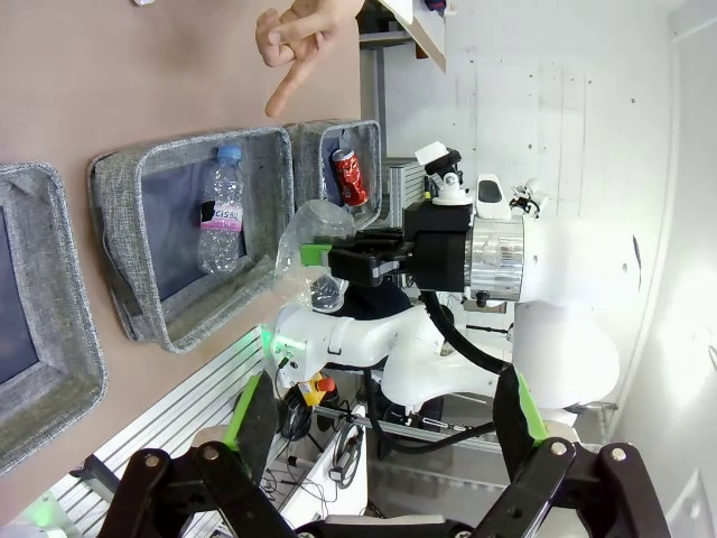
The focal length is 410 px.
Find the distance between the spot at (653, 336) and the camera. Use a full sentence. The estimated depth of the spot at (653, 336) from the camera is 295.2 centimeters.
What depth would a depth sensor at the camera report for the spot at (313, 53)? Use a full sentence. The range from the camera to the spot at (313, 53) is 39.7 centimeters.
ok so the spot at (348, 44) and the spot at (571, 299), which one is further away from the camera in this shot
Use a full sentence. In terms of distance to the camera, between the spot at (348, 44) and the spot at (571, 299) the larger belongs to the spot at (348, 44).
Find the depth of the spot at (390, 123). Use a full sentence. From the viewpoint of this photo, the spot at (390, 123) is 356.0 centimeters away.
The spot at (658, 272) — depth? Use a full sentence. Relative to the camera, the spot at (658, 272) sits at a depth of 289.9 centimeters.
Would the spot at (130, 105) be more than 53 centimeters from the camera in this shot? No.
